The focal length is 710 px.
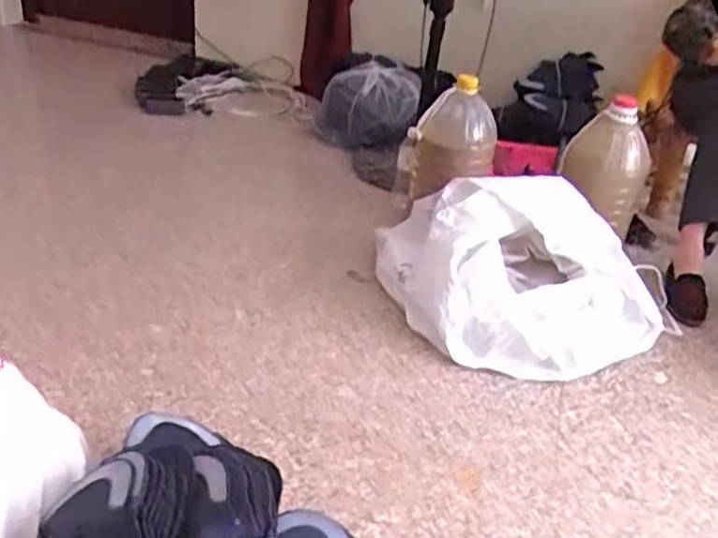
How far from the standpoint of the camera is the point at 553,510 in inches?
42.94

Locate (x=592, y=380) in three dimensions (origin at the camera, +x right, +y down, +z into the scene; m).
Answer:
(0.438, 0.209, 1.338)

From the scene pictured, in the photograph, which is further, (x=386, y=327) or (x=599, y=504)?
(x=386, y=327)

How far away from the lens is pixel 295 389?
1241mm

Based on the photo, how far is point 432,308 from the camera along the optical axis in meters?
1.365

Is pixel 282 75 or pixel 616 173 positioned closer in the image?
pixel 616 173

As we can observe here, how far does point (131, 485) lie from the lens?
821 millimetres

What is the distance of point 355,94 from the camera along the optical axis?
1980mm

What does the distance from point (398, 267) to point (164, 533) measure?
800mm

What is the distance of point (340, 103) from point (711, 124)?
957 mm

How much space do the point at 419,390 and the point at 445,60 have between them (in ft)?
3.339

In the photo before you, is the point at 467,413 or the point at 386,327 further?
the point at 386,327

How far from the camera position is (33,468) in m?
0.847

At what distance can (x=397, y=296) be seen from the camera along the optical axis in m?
1.482

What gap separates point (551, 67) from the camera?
2.144 m

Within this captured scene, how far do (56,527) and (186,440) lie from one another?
19.5 centimetres

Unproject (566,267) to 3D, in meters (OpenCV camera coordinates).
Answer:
(0.452, -0.003, 1.553)

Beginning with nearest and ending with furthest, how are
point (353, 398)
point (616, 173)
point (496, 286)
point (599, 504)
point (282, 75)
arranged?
point (599, 504), point (353, 398), point (496, 286), point (616, 173), point (282, 75)

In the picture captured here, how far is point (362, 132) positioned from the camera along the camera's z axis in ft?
7.047

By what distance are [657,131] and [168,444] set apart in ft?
5.101

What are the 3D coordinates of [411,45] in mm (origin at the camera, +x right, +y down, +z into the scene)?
(151, -642, 2046)

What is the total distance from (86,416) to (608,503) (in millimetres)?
840

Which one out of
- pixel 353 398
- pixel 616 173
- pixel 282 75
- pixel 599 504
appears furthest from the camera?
pixel 282 75
